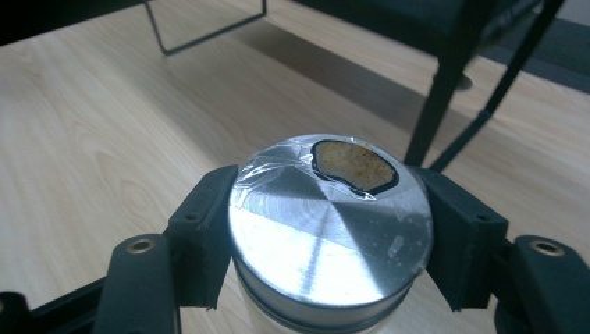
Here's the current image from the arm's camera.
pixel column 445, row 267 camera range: 85 millimeters
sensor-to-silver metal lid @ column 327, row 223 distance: 83 millimeters
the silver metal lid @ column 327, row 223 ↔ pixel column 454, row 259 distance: 36 millimeters
